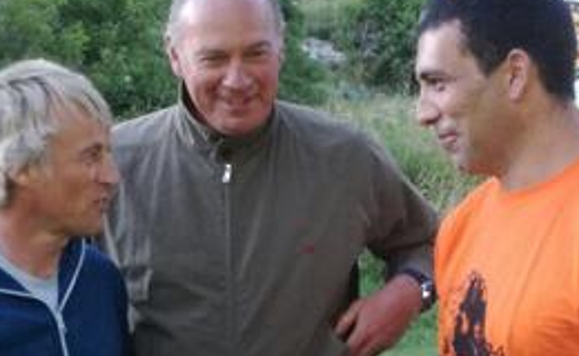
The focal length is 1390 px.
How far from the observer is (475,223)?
104 inches

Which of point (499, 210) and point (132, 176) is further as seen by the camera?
point (132, 176)

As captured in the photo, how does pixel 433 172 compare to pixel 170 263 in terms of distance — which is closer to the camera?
pixel 170 263

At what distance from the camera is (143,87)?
22.0 meters

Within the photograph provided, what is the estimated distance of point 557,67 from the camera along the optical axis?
2511 millimetres

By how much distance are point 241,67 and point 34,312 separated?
748 millimetres

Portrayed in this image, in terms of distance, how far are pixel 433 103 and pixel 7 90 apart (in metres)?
0.84

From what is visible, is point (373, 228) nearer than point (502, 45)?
No

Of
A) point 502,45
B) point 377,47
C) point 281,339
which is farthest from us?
point 377,47

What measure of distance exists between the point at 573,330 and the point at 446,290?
0.41 meters

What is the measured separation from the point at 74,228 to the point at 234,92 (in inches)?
20.8

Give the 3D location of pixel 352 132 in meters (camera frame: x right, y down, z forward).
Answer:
(0.15, -0.11, 3.31)

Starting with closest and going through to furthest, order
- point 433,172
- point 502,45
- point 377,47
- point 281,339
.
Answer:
point 502,45
point 281,339
point 433,172
point 377,47

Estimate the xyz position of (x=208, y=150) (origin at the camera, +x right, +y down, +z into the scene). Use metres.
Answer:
(-0.18, -0.06, 3.14)

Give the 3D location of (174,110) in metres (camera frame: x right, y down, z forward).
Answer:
(-0.27, -0.16, 3.30)

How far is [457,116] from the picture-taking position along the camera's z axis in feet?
8.26

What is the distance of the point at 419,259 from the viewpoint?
3354 millimetres

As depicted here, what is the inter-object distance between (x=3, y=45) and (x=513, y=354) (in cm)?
1942

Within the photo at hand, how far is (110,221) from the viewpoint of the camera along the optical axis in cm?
321

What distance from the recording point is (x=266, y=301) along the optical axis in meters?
3.05

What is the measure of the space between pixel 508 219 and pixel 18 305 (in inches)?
37.7

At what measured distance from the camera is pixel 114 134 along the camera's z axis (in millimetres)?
3284

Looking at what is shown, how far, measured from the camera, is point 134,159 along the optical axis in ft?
10.6
